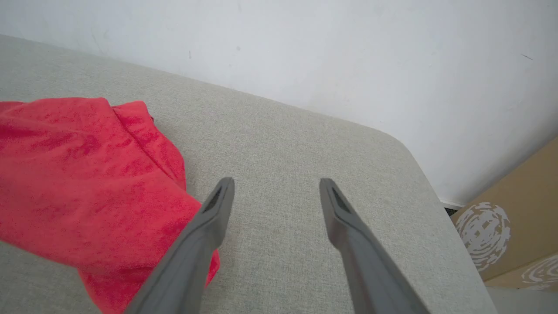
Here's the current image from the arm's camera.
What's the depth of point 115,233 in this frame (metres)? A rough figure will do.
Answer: 0.15 metres from the camera.
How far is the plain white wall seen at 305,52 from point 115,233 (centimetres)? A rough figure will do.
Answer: That's roughly 52 centimetres.
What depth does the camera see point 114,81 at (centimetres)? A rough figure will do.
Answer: 35 centimetres, roughly.
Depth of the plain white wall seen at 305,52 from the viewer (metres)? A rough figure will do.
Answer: About 0.53 metres.
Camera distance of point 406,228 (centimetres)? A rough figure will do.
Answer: Roughly 28 centimetres.
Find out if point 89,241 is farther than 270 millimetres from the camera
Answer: no
